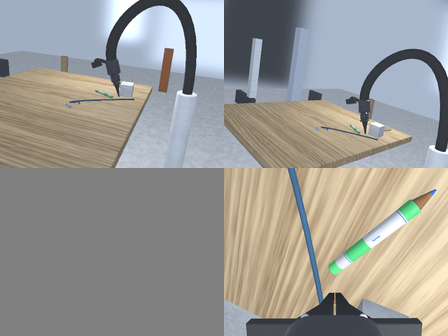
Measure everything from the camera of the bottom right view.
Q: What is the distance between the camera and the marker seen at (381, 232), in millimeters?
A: About 108 millimeters
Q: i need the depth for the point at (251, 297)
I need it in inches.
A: About 7.2 inches
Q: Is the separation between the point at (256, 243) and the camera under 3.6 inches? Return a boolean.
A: False
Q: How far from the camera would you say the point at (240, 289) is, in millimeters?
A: About 182 millimeters
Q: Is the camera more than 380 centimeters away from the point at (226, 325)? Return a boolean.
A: False
